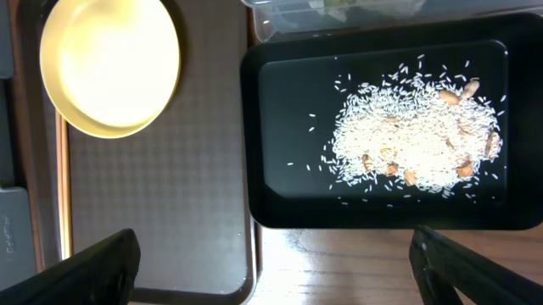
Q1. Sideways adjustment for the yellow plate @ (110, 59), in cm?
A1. Approximately 19.6 centimeters to the left.

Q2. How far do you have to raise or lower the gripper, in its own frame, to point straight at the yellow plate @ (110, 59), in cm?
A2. Shift 3.5 centimeters up.

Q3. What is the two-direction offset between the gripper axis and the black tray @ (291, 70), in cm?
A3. The gripper should go 2.3 centimeters to the right and 2.6 centimeters up.

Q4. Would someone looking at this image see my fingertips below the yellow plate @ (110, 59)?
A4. Yes.

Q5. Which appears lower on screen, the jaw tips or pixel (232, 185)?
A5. In the picture, the jaw tips appear lower than pixel (232, 185).

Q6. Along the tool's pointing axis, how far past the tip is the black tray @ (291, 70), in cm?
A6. Around 24.0 centimeters to go.

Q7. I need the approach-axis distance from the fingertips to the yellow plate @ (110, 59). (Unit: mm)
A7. Estimated 278 millimeters.

